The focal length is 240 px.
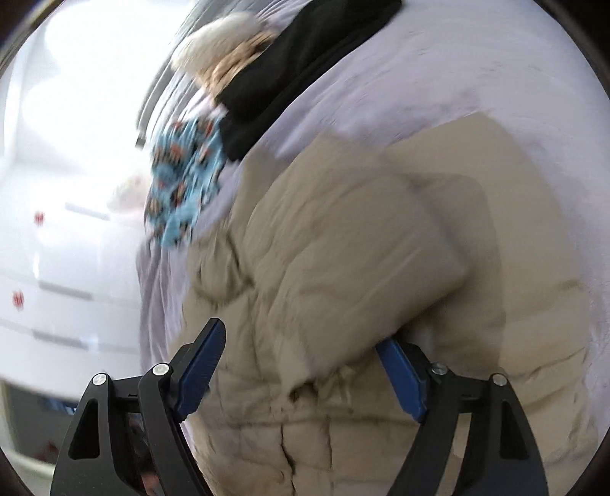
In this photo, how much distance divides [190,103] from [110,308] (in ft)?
5.162

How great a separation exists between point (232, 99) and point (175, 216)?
1.013ft

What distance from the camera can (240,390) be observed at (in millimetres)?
216

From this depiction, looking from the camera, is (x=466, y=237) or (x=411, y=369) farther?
(x=466, y=237)

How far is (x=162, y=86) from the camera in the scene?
0.973m

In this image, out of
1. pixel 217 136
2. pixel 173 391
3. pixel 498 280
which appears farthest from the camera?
pixel 217 136

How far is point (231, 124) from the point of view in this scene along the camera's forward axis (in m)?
0.423

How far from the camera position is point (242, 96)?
35.5 cm

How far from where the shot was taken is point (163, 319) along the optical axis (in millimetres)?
610

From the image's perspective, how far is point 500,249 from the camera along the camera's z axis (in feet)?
0.286

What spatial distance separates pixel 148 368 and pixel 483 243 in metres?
0.900

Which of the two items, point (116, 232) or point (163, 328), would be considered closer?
point (163, 328)

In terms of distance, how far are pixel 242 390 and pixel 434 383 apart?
20.3cm

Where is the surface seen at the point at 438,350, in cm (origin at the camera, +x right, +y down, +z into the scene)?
(7.7, 4.9, 10.8)

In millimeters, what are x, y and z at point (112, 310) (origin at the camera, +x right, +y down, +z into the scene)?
(-1470, 379, 1406)

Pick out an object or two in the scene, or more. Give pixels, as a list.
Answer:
- sleeve cuff (381, 267)

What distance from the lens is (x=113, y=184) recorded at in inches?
58.46

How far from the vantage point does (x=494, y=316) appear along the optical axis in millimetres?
85
